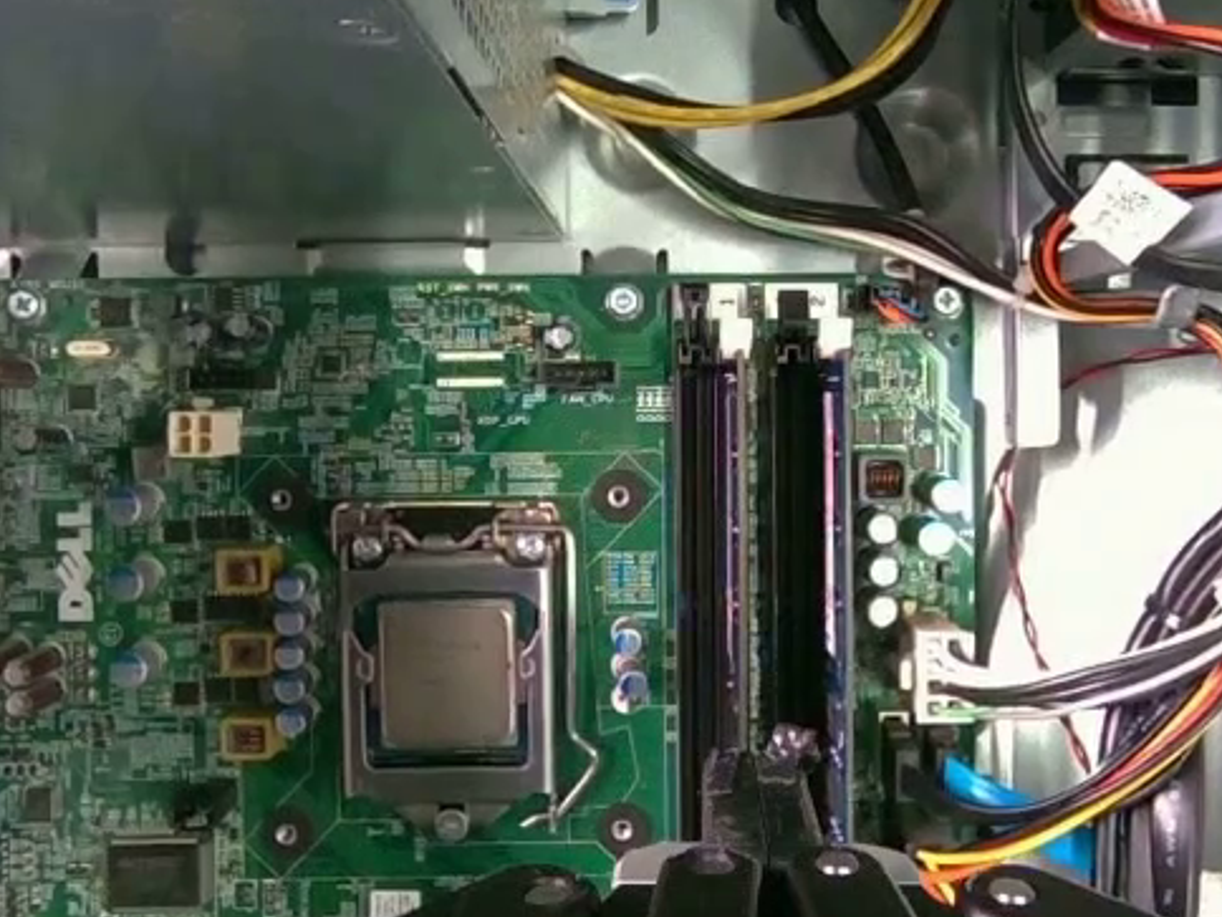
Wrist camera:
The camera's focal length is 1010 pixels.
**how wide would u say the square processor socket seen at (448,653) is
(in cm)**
3.0cm

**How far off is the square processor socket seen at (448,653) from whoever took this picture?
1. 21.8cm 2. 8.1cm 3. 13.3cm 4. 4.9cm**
1.

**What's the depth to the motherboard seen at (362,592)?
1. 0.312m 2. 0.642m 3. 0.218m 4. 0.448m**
3.

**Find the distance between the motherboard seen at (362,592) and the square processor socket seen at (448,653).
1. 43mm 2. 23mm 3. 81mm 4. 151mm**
2.

